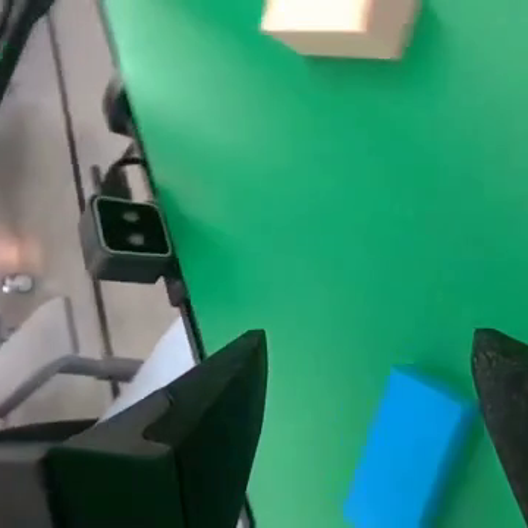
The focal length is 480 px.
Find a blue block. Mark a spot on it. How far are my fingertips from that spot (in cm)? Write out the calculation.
Where the fingertips would meet: at (367, 346), depth ≈ 10.9 cm
Blue block: at (405, 449), depth ≈ 16.3 cm
Ahead = object depth − fingertip depth = 16.3 − 10.9 = 5.4 cm
Right of the fingertips ≈ 1.8 cm
Down from the fingertips ≈ 4.5 cm
Distance = √(ahead² + right² + down²) = √(5.4² + 1.8² + 4.5²) = 7.3 cm
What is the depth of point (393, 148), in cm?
19.5
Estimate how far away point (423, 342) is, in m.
0.179
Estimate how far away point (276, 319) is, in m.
0.232
